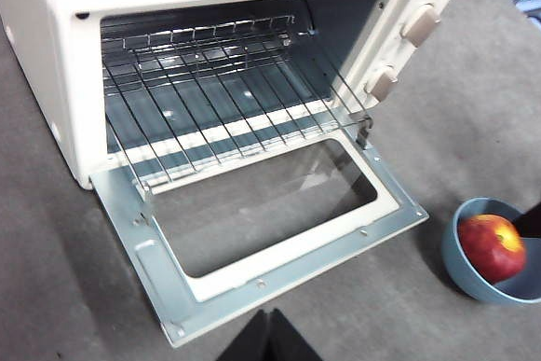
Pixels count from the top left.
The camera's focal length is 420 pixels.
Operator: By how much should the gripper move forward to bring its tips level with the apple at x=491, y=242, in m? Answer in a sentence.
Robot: The apple at x=491, y=242 lies ahead of the gripper tips, along the gripper axis, by 0.282 m.
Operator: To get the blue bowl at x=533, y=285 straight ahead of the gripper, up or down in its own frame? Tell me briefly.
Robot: It's down.
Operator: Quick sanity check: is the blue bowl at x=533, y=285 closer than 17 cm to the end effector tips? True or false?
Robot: False
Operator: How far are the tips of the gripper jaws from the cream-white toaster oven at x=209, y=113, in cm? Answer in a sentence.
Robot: The straight-line distance between the gripper tips and the cream-white toaster oven at x=209, y=113 is 38.5 cm.
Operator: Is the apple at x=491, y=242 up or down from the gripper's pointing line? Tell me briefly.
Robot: Shift down.
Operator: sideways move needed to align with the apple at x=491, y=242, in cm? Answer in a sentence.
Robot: The horizontal offset in the image from the tool tip to the apple at x=491, y=242 is 21.8 cm to the right.
